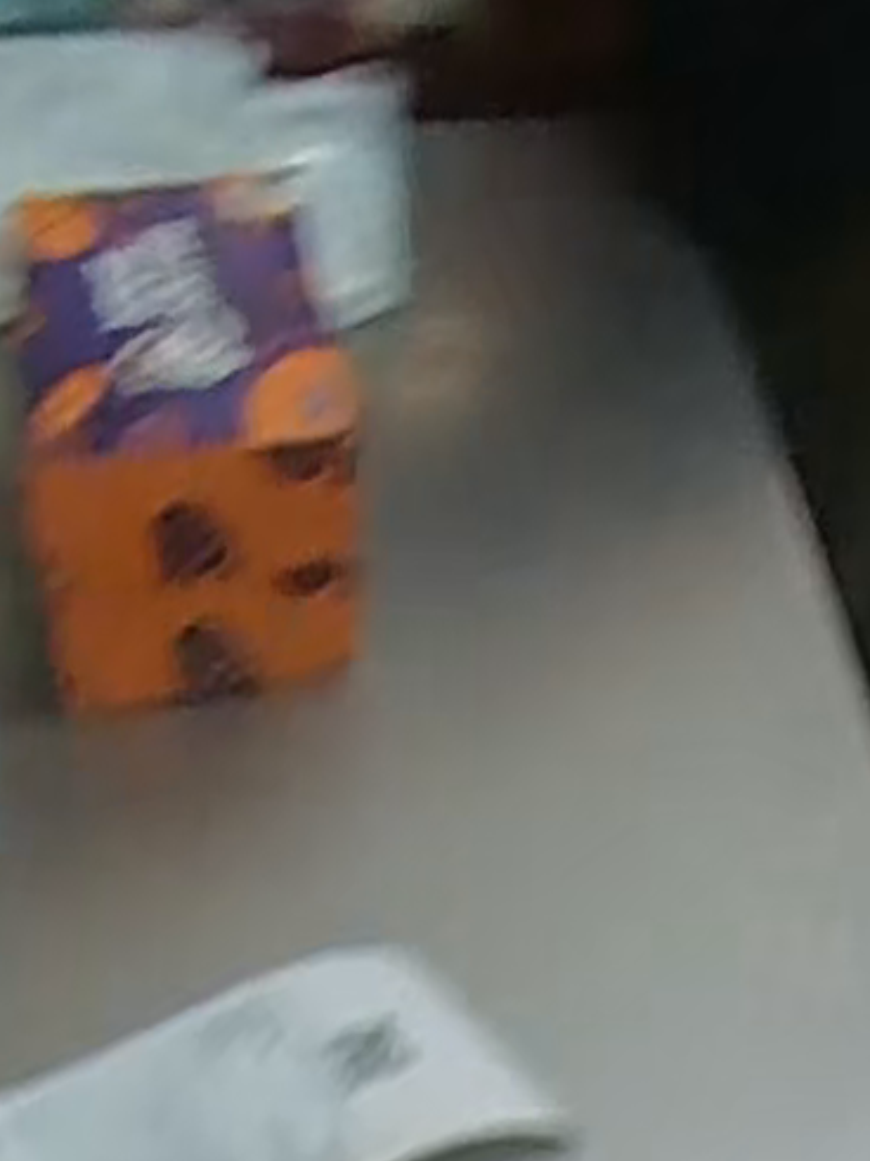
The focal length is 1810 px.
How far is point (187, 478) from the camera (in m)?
0.630
